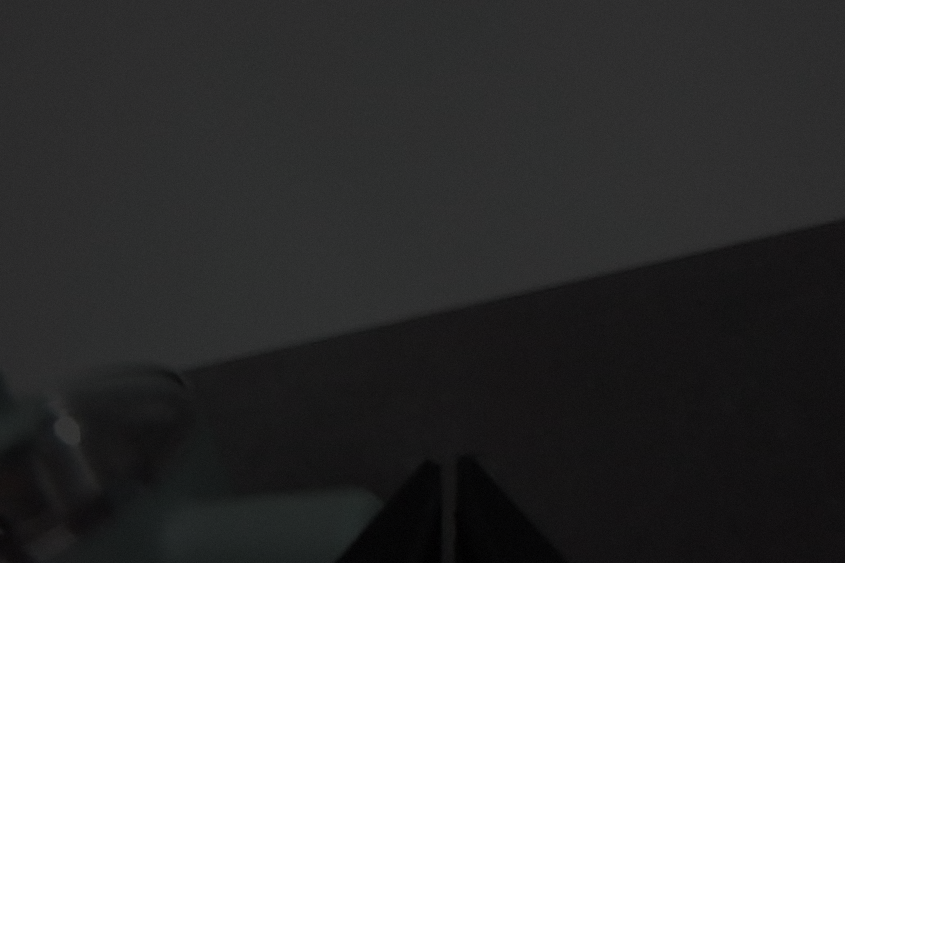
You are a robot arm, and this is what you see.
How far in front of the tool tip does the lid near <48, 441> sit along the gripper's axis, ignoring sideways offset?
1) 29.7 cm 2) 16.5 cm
2
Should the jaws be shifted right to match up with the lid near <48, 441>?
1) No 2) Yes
1
